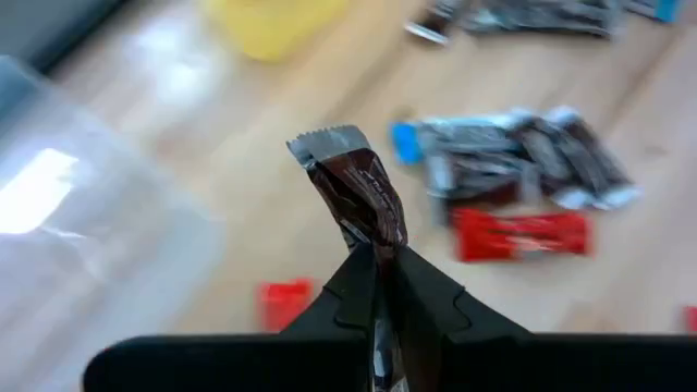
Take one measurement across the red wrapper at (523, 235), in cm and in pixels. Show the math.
Actual size ≈ 8.4 cm
Endpoints: (457, 235), (589, 235)
Apparent size = 589 - 457 = 132 px
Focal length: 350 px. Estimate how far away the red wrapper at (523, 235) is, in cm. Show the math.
Depth = focal length × actual size / apparent size = 350 × 8.4 / 132 = 22.3 cm
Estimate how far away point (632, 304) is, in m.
0.224
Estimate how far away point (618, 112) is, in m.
0.259
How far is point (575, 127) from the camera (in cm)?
24.9
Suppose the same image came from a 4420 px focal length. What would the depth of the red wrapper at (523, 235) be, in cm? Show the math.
Depth = focal length × actual size / apparent size = 4420 × 8.4 / 132 = 281.3 cm
